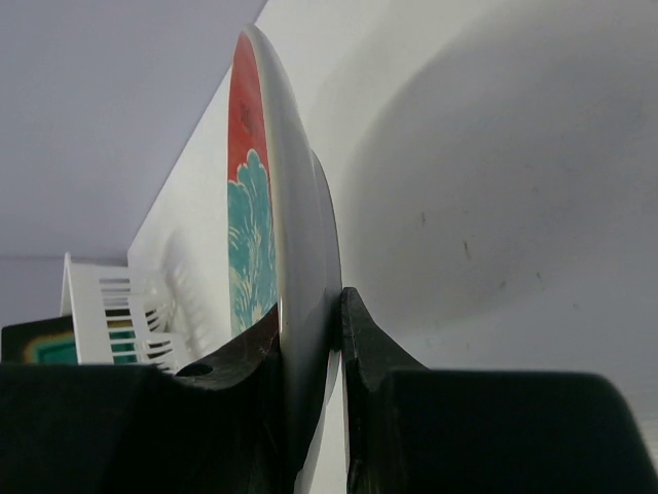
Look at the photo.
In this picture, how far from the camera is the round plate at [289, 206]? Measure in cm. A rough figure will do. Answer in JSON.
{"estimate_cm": 11}

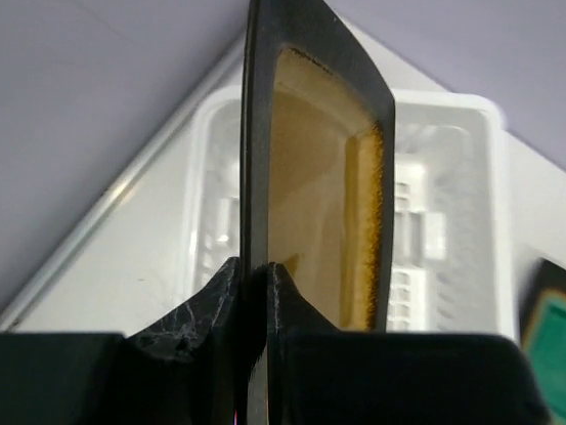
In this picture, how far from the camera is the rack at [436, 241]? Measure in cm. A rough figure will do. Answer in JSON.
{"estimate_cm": 48}

